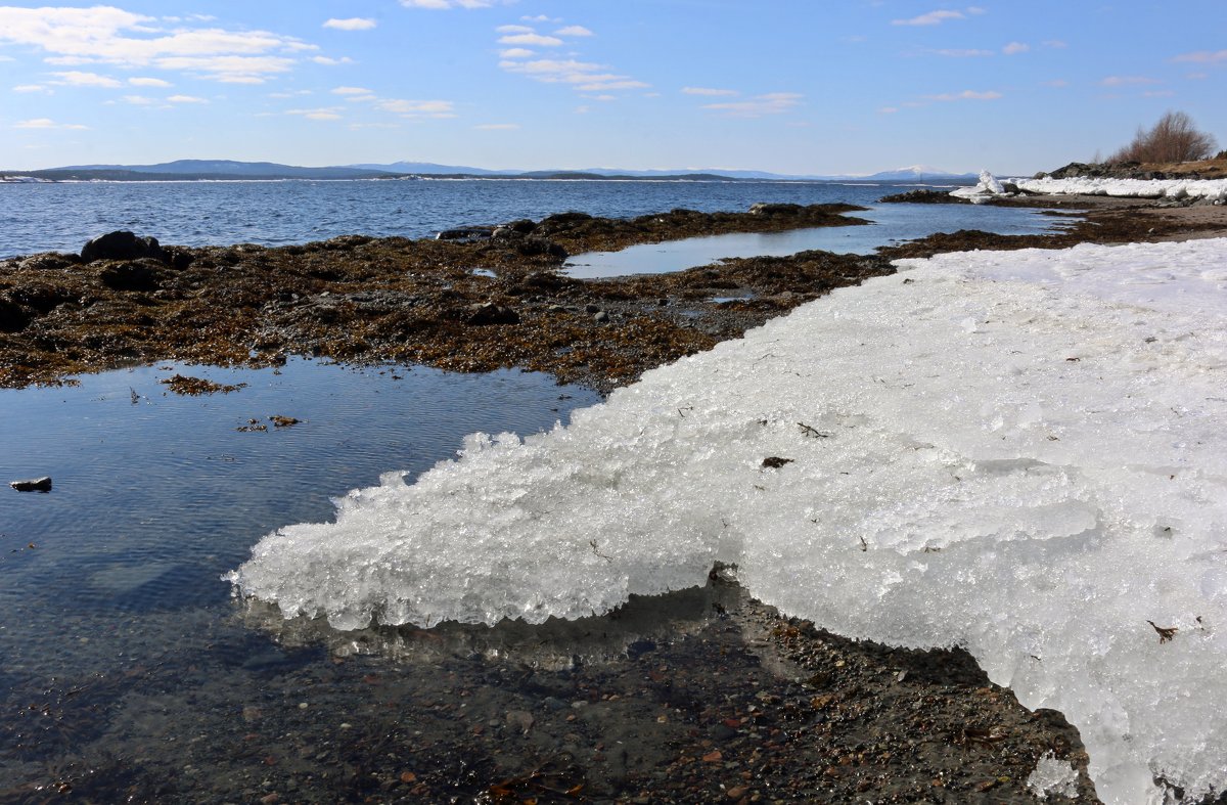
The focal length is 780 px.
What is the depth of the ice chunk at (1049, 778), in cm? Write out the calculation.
Edges: (1028, 775), (1078, 775)
True size ≈ 19.3 cm
Apparent size = 1078 - 1028 = 50 px
Distance = focal length * true size / apparent size = 780 * 19.3 / 50 = 301.1 cm
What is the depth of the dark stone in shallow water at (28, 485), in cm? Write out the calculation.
Edges: (11, 488), (52, 483)
True size ≈ 31.8 cm
Apparent size = sqrt((52 - 11)^2 + (488 - 483)^2) = 41 px
Distance = focal length * true size / apparent size = 780 * 31.8 / 41 = 605.0 cm
